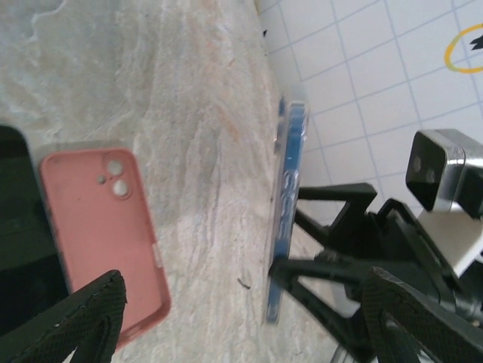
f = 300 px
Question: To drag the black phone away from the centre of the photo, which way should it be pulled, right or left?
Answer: left

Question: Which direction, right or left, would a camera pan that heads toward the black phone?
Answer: left

